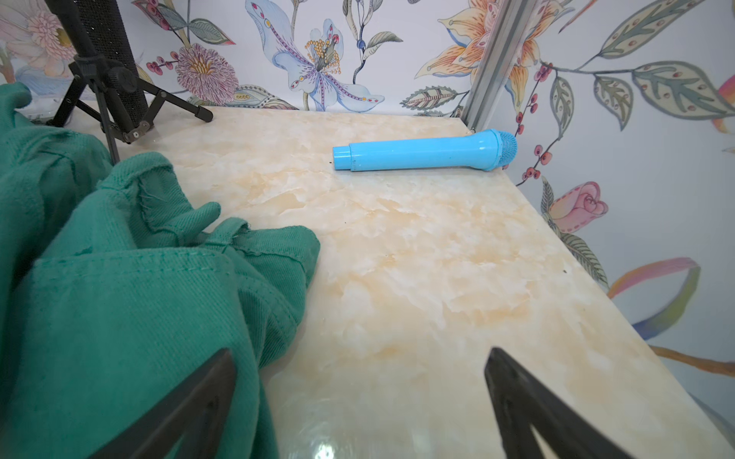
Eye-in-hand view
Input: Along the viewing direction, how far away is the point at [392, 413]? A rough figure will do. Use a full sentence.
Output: Relative to the camera, the point at [392, 413] sits at a depth of 152 millimeters.
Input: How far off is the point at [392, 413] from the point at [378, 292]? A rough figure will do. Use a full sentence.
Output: A straight line from the point at [378, 292] to the point at [392, 413] would be 75 millimeters long.
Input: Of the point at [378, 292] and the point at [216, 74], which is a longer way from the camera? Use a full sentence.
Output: In this photo, of the point at [378, 292] and the point at [216, 74], the more distant one is the point at [216, 74].
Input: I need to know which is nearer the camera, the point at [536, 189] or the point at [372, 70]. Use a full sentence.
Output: Of the point at [536, 189] and the point at [372, 70], the one in front from the camera's view is the point at [536, 189].
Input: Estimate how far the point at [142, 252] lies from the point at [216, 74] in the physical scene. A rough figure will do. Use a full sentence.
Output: distance from the point at [216, 74] to the point at [142, 252] is roughly 406 millimeters
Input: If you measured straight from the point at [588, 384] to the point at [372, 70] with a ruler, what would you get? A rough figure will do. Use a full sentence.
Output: Going straight from the point at [588, 384] to the point at [372, 70] covers 444 millimeters.
